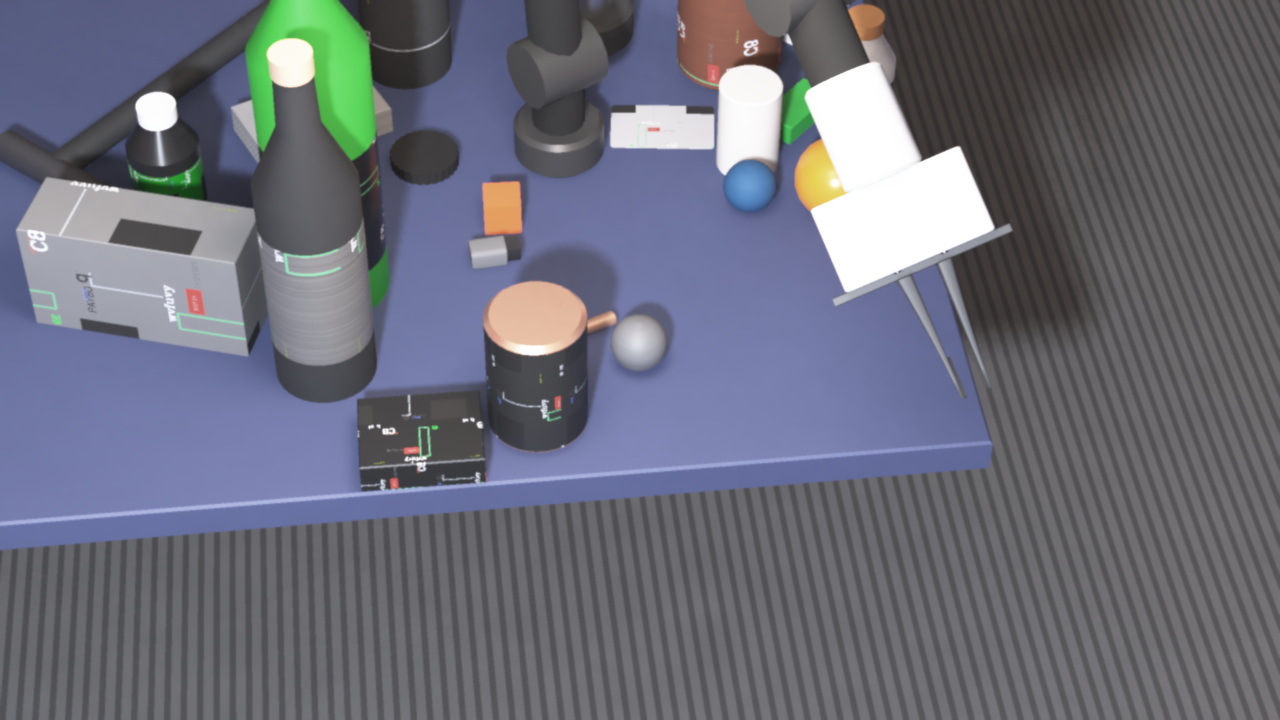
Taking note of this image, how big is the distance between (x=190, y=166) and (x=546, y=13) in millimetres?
300

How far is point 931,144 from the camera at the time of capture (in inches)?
120.87

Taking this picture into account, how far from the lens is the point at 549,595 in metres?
2.57

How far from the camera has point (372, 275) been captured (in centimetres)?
192.1

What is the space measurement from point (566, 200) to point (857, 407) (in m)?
0.32

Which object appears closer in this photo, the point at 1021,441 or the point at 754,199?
the point at 754,199

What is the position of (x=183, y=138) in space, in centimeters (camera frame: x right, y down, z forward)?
(-35.2, -17.1, 193.6)

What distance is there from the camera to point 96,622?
2.54 meters

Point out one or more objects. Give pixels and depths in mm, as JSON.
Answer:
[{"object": "ball", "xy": [749, 186], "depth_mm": 1993}, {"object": "block", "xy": [502, 208], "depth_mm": 1984}]

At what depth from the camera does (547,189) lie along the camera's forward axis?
204.2 centimetres

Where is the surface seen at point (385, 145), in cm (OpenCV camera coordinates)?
(-21.1, -17.7, 207.9)

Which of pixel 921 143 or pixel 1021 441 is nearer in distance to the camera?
pixel 1021 441

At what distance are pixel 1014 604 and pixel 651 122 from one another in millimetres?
747

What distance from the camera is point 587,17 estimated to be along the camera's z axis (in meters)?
2.14

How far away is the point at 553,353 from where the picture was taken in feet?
5.79

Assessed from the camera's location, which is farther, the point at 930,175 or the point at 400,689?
the point at 400,689

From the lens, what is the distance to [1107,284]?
289.9cm

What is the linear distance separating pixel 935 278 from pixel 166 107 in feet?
2.00
